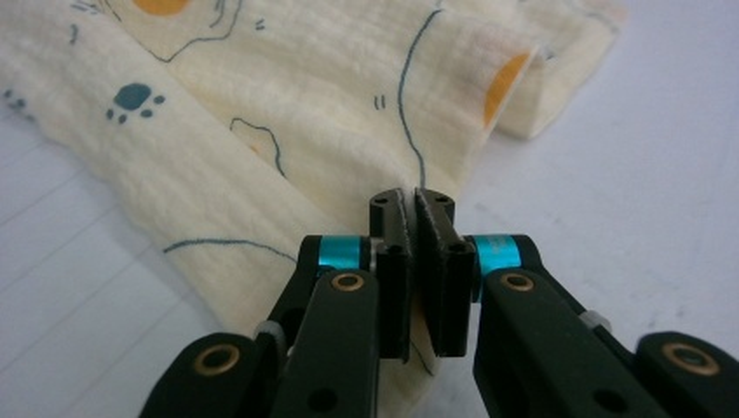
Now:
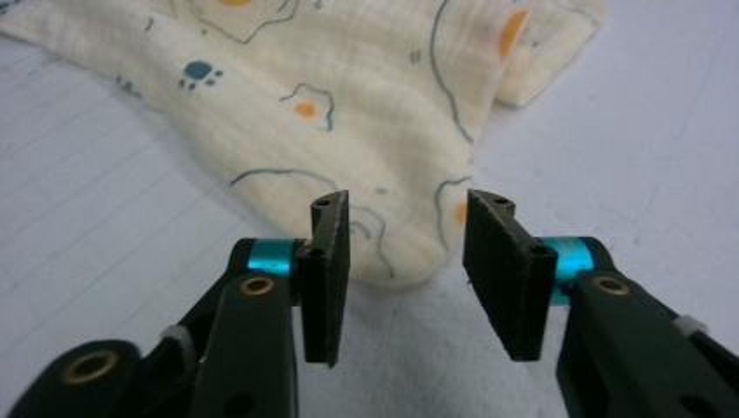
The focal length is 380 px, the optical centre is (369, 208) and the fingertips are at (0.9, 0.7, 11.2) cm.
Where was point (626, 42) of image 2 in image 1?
[649, 55]
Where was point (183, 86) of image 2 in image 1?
[113, 116]
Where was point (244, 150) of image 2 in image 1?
[183, 209]
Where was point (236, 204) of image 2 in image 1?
[174, 277]
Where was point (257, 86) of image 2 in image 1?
[205, 120]
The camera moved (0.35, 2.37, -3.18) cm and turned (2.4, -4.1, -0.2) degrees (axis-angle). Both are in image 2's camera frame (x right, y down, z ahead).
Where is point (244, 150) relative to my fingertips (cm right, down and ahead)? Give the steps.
Match in image 1: (183, 209)
Lens distortion: small
With the camera's turn undone = (183, 209) rotated by (-2.4, 4.1, 0.2) degrees = (215, 224)
Disparity in y = 224 - 150 = 74 px
Pixels from centre = 224 - 208 = 16 px
Depth = (focal length · move down - pixels from centre · move ahead) / disparity = (380 · 2.37 - 16 · (-3.18)) / 74 = (900.6 - (-50.88)) / 74 = 951.48 / 74 = 12.9 cm
Right of the camera = (x - centre x) · depth / focal length = (244 - 369) · 12.9 / 380 = -4.2 cm
Down from the camera = (y - centre y) · depth / focal length = (150 - 208) · 12.9 / 380 = -2.0 cm
Offset = (right, down, depth) - fingertips = (-4.2, -2.0, 12.9) - (0.9, 0.7, 11.2) = (-5.1, -2.7, 1.7) cm
If I closed now, would that point be between the fingertips? no
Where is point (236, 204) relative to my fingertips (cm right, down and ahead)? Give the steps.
Match in image 1: (174, 277)
Lens distortion: small
With the camera's turn undone = (174, 277) rotated by (-2.4, 4.1, 0.2) degrees = (205, 290)
Disparity in y = 290 - 204 = 86 px
Pixels from centre = 290 - 208 = 82 px
Depth = (focal length · move down - pixels from centre · move ahead) / disparity = (380 · 2.37 - 82 · (-3.18)) / 86 = (900.6 - (-260.76)) / 86 = 1161.36 / 86 = 13.5 cm
Right of the camera = (x - centre x) · depth / focal length = (236 - 369) · 13.5 / 380 = -4.7 cm
Down from the camera = (y - centre y) · depth / focal length = (204 - 208) · 13.5 / 380 = -0.1 cm
Offset = (right, down, depth) - fingertips = (-4.7, -0.1, 13.5) - (0.9, 0.7, 11.2) = (-5.6, -0.8, 2.3) cm
If I closed now, would that point be between the fingertips? no
